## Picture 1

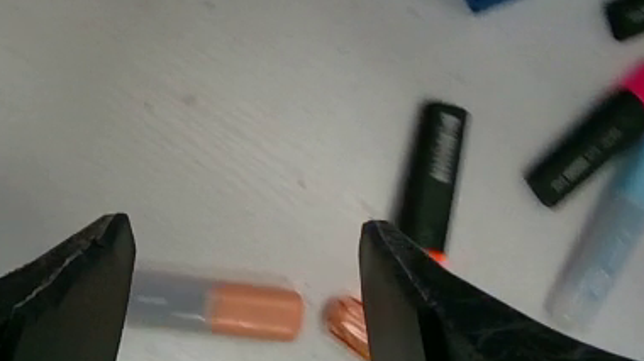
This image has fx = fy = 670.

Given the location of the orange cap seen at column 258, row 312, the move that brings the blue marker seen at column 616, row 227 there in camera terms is 18.8 cm left, 3.2 cm down and 5.2 cm back.
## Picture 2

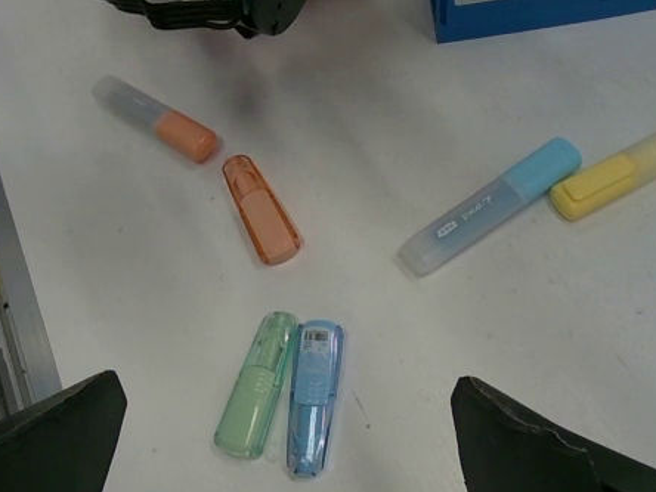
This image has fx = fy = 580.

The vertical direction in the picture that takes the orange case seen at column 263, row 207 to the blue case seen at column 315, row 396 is down.
